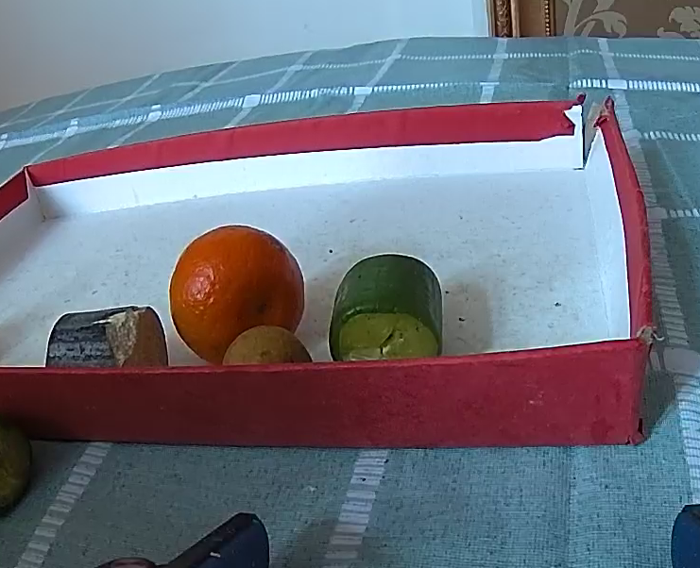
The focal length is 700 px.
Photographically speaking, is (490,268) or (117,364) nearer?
(117,364)

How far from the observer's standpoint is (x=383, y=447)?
181 millimetres

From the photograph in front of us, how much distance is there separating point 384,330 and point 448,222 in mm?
107

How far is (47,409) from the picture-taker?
196 millimetres

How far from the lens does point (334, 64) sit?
0.577 meters

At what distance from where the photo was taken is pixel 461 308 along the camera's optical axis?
23.1 cm

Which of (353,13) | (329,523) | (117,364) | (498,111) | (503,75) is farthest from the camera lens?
(353,13)

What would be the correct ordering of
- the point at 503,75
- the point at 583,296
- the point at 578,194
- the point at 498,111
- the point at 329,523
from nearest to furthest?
the point at 329,523 < the point at 583,296 < the point at 578,194 < the point at 498,111 < the point at 503,75

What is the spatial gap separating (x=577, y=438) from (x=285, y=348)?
81 mm

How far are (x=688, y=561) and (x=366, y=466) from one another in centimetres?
8.6

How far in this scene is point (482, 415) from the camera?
16.7cm

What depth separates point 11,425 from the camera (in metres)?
0.192

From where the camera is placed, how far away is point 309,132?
333 mm

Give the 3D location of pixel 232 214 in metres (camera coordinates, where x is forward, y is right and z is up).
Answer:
(0.323, -0.054, 0.032)

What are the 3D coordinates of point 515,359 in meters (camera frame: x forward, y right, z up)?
(0.155, 0.037, -0.017)

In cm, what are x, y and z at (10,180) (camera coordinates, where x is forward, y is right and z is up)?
(35.6, -18.9, 6.0)

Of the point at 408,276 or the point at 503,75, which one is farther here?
the point at 503,75

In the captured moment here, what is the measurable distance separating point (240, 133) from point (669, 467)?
258 millimetres

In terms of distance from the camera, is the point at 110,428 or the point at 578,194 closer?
the point at 110,428

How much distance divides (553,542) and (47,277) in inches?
10.12

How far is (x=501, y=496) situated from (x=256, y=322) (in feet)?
0.289

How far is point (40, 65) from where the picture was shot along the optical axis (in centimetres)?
86.9

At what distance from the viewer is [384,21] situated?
2.821ft
